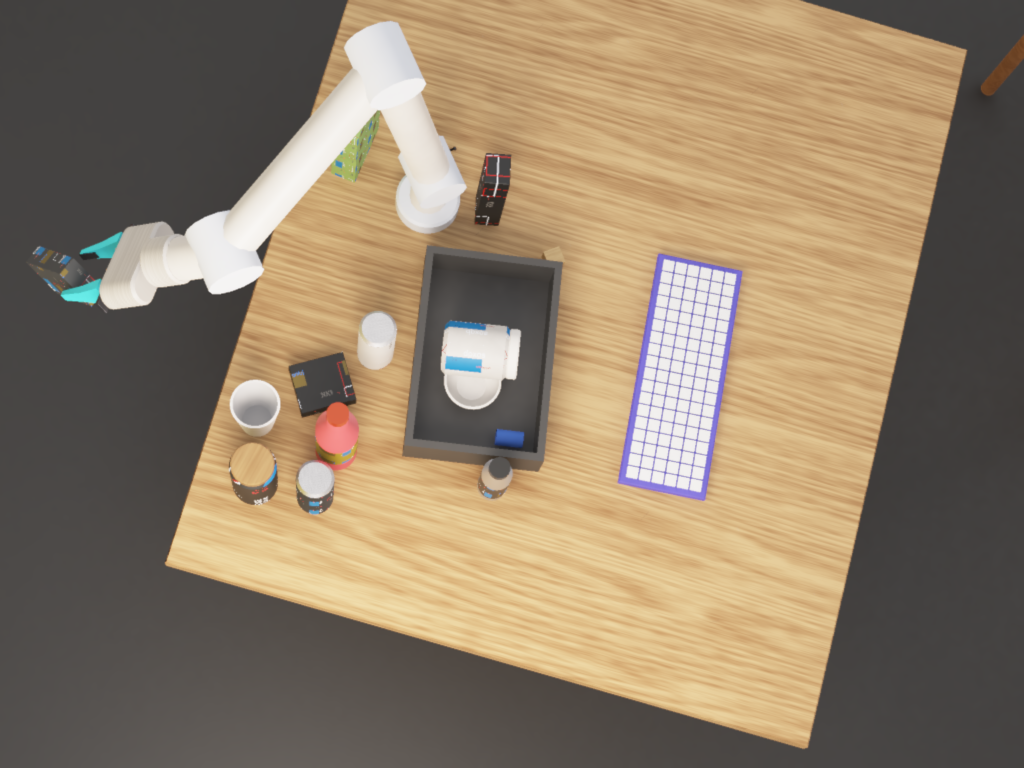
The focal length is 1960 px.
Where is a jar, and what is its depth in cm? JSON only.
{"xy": [480, 350], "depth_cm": 277.9}
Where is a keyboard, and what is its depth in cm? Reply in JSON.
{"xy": [680, 377], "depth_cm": 289.8}
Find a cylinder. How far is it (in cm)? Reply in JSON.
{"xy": [509, 438], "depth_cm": 284.1}
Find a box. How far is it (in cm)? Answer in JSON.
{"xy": [59, 270], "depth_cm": 253.3}
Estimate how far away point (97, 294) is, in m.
2.512
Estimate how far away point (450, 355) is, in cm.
278.1
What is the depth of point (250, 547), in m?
2.792
